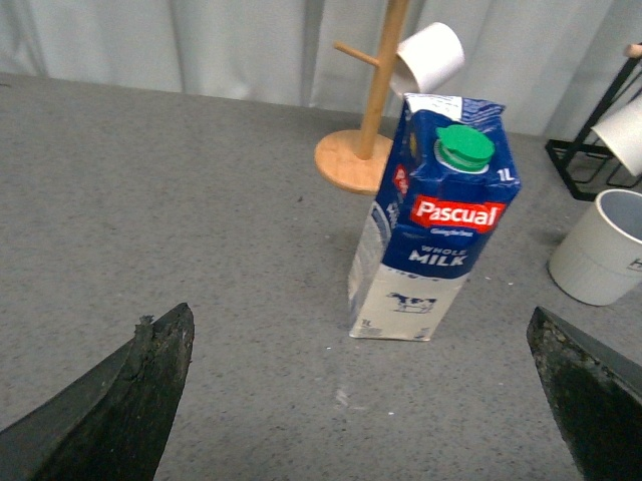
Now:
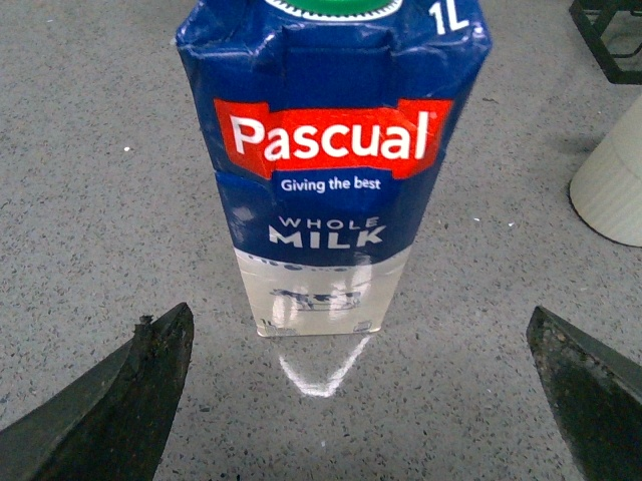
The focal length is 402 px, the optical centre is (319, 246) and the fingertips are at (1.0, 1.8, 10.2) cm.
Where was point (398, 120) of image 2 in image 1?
[483, 209]
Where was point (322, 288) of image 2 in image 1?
[419, 292]
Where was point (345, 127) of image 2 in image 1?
[461, 210]
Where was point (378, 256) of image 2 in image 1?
[456, 273]
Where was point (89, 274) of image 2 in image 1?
[233, 287]
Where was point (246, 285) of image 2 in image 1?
[372, 291]
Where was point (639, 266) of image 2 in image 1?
[595, 317]
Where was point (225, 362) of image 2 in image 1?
[329, 351]
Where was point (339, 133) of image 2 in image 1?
[458, 212]
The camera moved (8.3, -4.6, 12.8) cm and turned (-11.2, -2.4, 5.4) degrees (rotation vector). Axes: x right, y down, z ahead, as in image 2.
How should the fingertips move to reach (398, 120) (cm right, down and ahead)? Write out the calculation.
Match in image 1: (483, 209)
Lens distortion: small
With the camera's turn undone = (483, 209) rotated by (11.2, 2.4, -5.4) degrees = (502, 108)
Shift in x = 502 - 398 = 104 px
Pixels from centre = 502 - 319 = 183 px
Depth = (focal length * move right - pixels from centre * move ahead) / shift = (402 * 8.3 - 183 * 12.8) / 104 = (3336.6 - 2342.4) / 104 = 994.2 / 104 = 9.6 cm
Right of the camera = (x - centre x) * depth / focal length = (398 - 319) * 9.6 / 402 = 1.9 cm
Down from the camera = (y - centre y) * depth / focal length = (120 - 246) * 9.6 / 402 = -3.0 cm
Offset = (right, down, depth) - fingertips = (1.9, -3.0, 9.6) - (1.0, 1.8, 10.2) = (0.9, -4.8, -0.6) cm
Is that point where the fingertips would close? no
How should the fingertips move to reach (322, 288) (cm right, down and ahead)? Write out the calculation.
Match in image 1: (419, 292)
Lens distortion: small
With the camera's turn undone = (419, 292) rotated by (11.2, 2.4, -5.4) degrees = (437, 203)
Shift in x = 437 - 322 = 115 px
Pixels from centre = 437 - 319 = 118 px
Depth = (focal length * move right - pixels from centre * move ahead) / shift = (402 * 8.3 - 118 * 12.8) / 115 = (3336.6 - 1510.4) / 115 = 1826.2 / 115 = 15.9 cm
Right of the camera = (x - centre x) * depth / focal length = (322 - 319) * 15.9 / 402 = 0.1 cm
Down from the camera = (y - centre y) * depth / focal length = (288 - 246) * 15.9 / 402 = 1.7 cm
Offset = (right, down, depth) - fingertips = (0.1, 1.7, 15.9) - (1.0, 1.8, 10.2) = (-0.9, -0.1, 5.7) cm
Is that point where the fingertips would close? no
